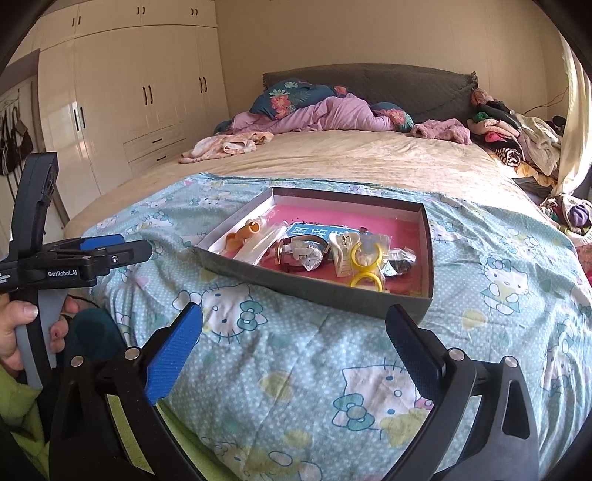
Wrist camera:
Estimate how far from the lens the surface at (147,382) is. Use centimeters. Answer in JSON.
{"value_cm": 5.6}

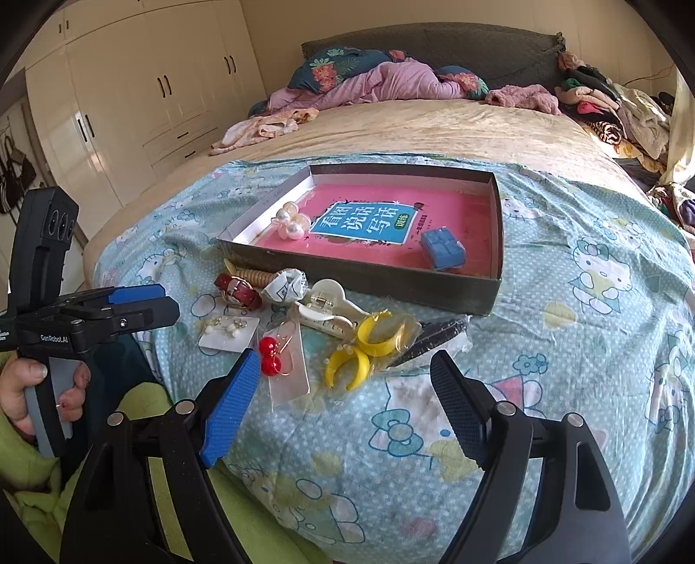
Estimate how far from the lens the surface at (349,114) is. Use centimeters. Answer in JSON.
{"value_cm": 102.4}

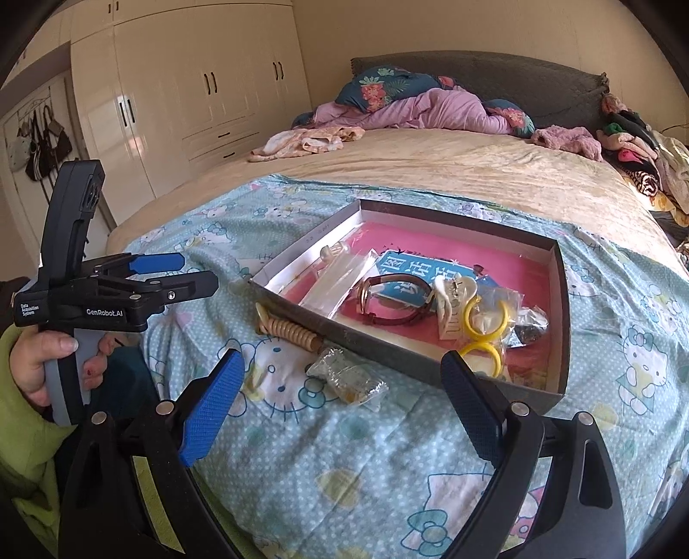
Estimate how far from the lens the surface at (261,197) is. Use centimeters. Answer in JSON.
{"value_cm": 58.6}

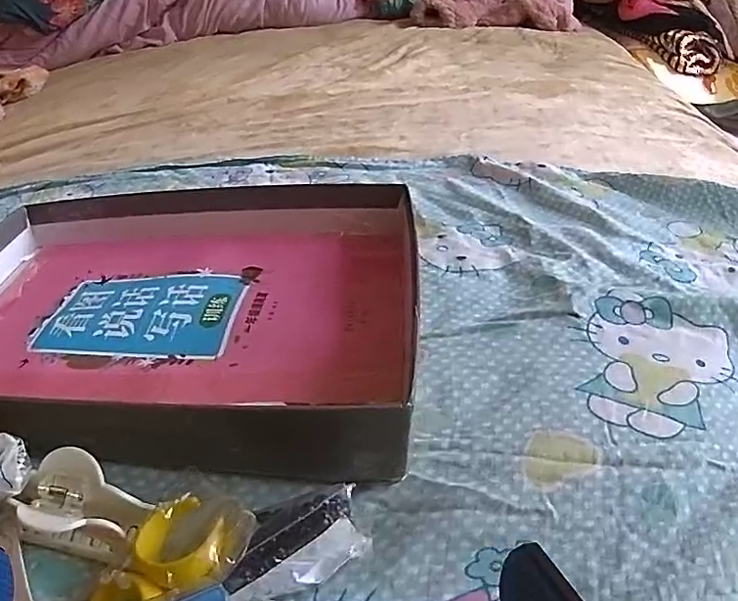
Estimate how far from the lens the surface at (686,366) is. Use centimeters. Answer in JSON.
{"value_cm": 29.4}

